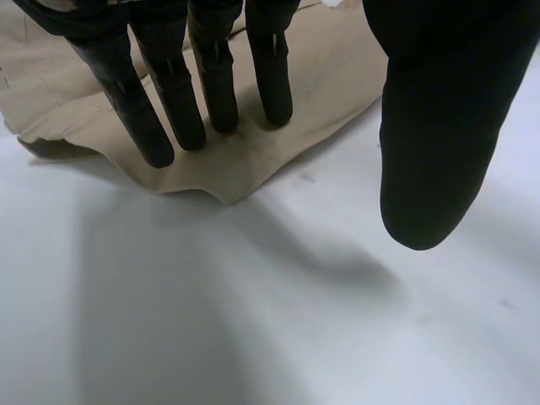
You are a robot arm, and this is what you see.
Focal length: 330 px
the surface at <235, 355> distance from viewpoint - 4.7 in
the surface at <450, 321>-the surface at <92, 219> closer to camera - the surface at <450, 321>
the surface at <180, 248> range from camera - 5.8 in
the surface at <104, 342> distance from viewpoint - 4.9 in
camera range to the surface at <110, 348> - 4.9 in
